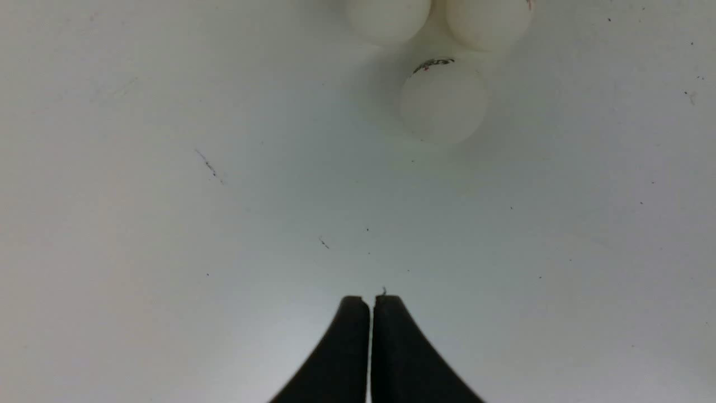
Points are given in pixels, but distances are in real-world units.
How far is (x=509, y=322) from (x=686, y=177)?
0.379ft

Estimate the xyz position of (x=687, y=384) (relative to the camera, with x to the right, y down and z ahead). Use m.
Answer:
(0.165, 0.089, 0.255)

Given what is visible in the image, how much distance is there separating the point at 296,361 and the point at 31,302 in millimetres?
136

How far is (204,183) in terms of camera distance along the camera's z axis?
25.5cm

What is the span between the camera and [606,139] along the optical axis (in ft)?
0.841

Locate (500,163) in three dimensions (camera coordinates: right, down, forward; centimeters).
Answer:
(7.1, -2.2, 25.6)

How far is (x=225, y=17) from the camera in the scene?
25.6 centimetres

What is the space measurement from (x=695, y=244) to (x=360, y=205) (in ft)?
0.558

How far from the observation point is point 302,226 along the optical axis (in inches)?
10.03

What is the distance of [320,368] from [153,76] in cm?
21.8

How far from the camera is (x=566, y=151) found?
0.840ft

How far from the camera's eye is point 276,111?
255 mm

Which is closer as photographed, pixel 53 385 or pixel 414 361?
pixel 414 361

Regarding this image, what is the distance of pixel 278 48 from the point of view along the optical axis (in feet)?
0.839

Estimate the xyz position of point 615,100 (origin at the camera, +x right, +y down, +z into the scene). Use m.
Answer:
(0.129, -0.054, 0.257)

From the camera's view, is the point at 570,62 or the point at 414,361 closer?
the point at 414,361

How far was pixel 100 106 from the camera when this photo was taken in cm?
25.5

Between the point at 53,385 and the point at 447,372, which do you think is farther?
the point at 53,385

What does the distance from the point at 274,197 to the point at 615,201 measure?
0.172 m

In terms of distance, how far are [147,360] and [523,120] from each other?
0.223 metres

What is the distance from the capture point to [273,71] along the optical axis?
0.256 metres
